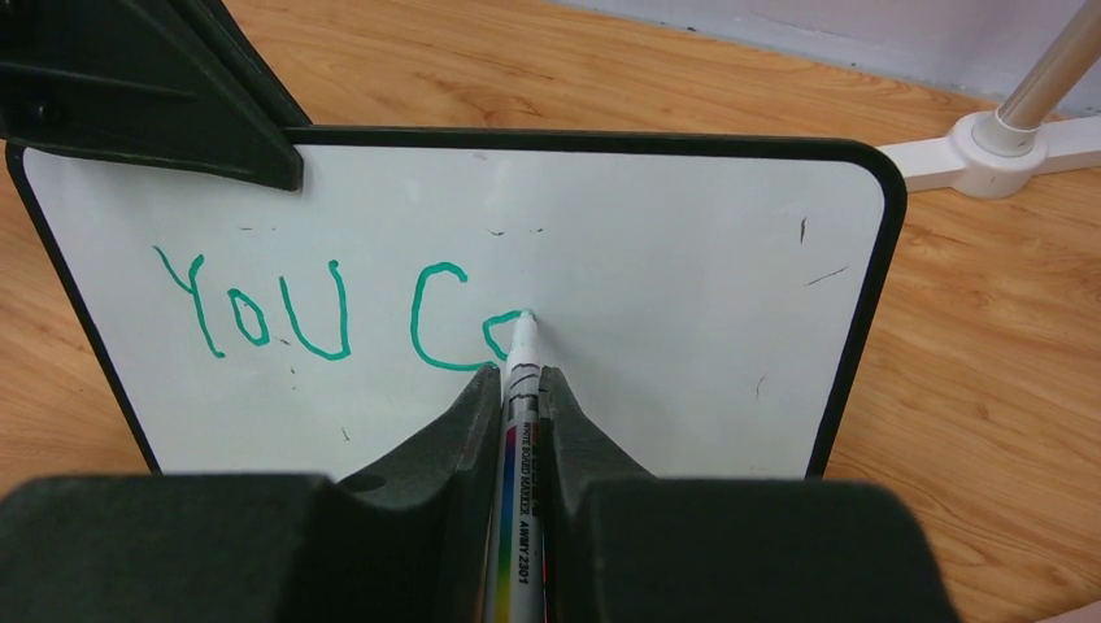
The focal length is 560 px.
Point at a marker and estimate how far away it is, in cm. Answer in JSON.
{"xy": [514, 574], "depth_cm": 9.2}
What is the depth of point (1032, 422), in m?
0.304
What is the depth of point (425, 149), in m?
0.174
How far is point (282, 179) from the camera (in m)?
0.177
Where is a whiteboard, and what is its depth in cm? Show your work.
Position in the image: (296, 314)
Edge pixels: (73, 297), (870, 315)
Size in pixels = sqrt((870 - 73)^2 + (315 - 297)^2) = 797 px
True size: about 29.5 cm
Depth = focal length * true size / size in pixels = 560 * 29.5 / 797 = 20.7 cm
